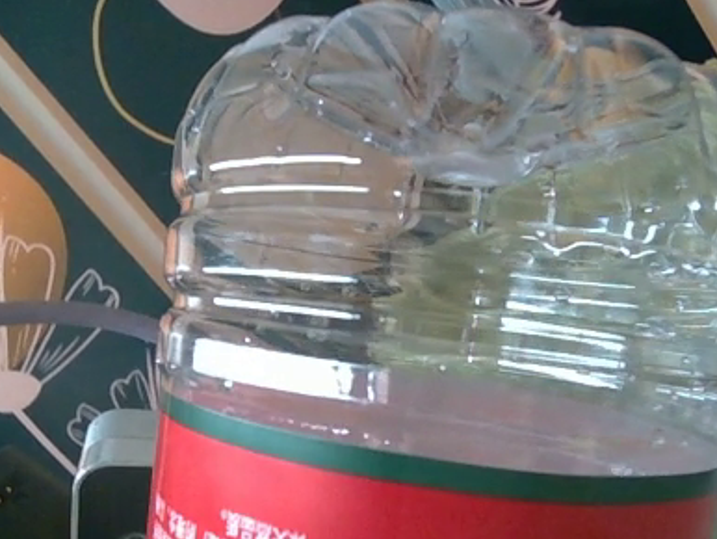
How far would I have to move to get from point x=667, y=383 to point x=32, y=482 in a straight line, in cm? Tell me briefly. Straight-line distance, point x=667, y=383 to point x=32, y=482: 22.0 centimeters.
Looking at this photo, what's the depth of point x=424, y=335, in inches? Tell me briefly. From the viewpoint of this photo, point x=424, y=335 is 2.6 inches away.
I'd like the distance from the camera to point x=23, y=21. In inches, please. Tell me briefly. Point x=23, y=21 has a depth from the camera of 27.6 inches.
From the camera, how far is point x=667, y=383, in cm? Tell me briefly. Point x=667, y=383 appears at a camera distance of 6.8 centimeters.
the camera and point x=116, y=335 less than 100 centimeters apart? yes
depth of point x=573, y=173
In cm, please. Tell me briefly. From where the picture was taken, point x=573, y=173 is about 7.4 centimeters away.
